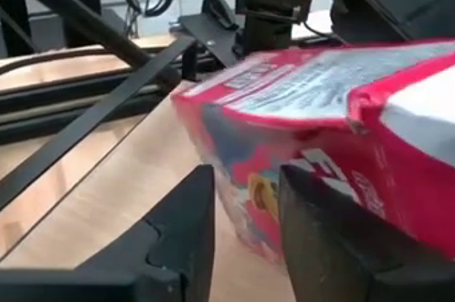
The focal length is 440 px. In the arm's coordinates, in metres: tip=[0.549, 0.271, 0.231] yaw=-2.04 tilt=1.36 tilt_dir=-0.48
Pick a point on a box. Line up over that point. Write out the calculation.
Box: at (378, 134)
Going straight down, the gripper lands at: (250, 185)
Gap right in the picture ≈ 0.022 m
Gap up in the picture ≈ -0.016 m (as if seen from straight overhead; perspective puts the point's pixel above the landing spot)
Picture right, in the arm's axes = (cos(yaw), sin(yaw)) = (cos(-2.04), sin(-2.04)) = (-0.452, -0.892)
Picture up, in the arm's axes = (-sin(yaw), cos(yaw)) = (0.892, -0.452)
Move = gap right × picture right + gap up × picture up = 0.022 × (-0.452, -0.892) + (-0.016) × (0.892, -0.452) = (-0.024, -0.012) m
Goal = tip + move = (0.549, 0.271) + (-0.024, -0.012) = (0.525, 0.259) m
Distance to move = √((-0.024)² + (-0.012)²) = 0.027 m
Already lined up (within 0.02 m)? 0.027 ≥ 0.02, so no
